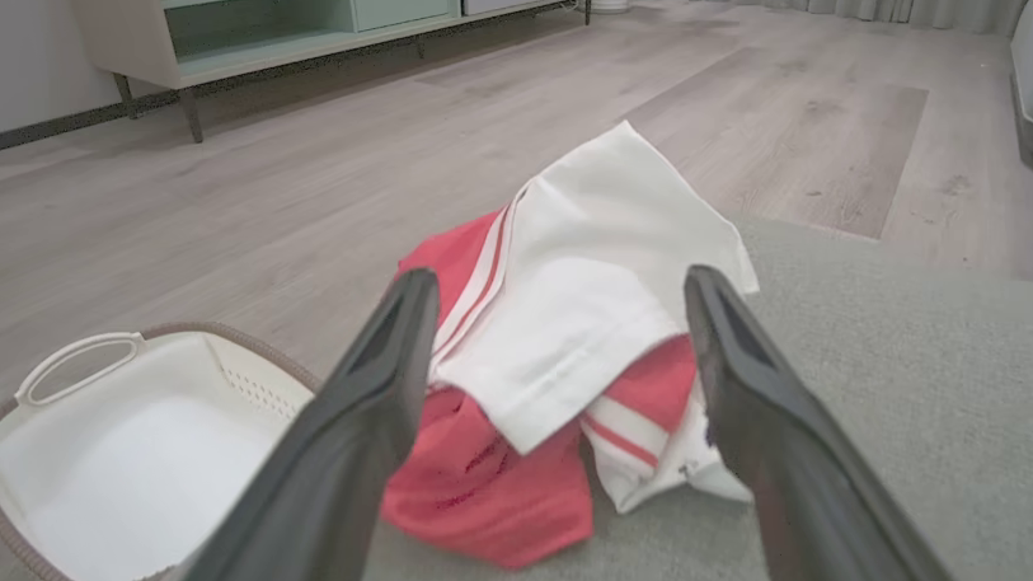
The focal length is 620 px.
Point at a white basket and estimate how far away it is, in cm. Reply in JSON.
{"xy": [113, 462], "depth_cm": 57.0}
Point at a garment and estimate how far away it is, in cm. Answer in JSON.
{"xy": [564, 364], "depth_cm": 21.4}
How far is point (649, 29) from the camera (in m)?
2.851
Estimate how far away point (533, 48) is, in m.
2.438
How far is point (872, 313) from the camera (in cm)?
31.6
